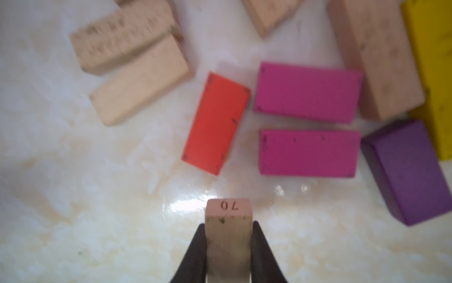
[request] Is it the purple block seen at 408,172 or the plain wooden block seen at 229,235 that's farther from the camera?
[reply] the purple block
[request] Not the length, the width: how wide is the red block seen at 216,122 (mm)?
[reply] ~29 mm
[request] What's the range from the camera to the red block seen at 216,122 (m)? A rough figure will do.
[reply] ~0.11 m
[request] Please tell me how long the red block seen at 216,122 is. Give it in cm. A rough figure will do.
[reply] ~6 cm
